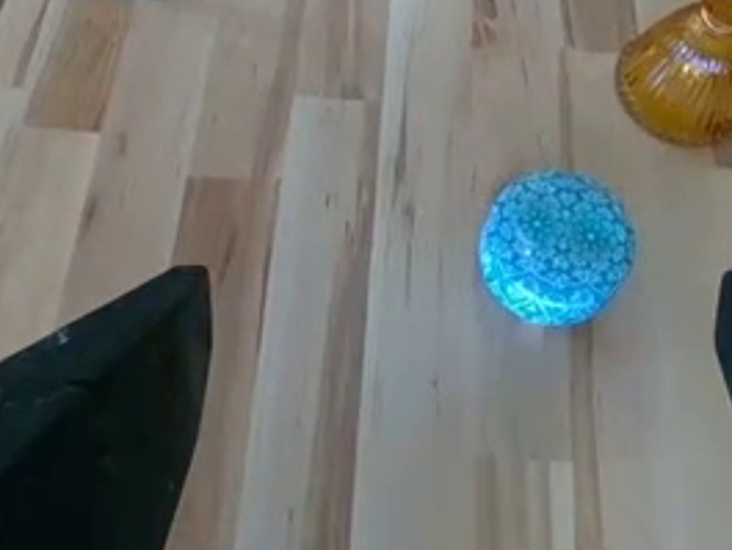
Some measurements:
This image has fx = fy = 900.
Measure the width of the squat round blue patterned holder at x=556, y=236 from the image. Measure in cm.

6.5

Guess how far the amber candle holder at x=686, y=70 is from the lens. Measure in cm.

43.6

